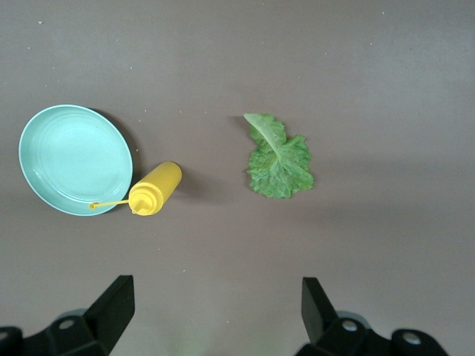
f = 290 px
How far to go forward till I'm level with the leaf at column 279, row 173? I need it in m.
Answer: Approximately 0.348m.
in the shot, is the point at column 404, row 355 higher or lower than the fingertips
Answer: The point at column 404, row 355 is lower in the shot.
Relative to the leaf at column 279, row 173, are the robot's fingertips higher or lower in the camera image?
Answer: The robot's fingertips are lower in the camera image.
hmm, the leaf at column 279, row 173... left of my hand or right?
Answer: Confirmed: right.
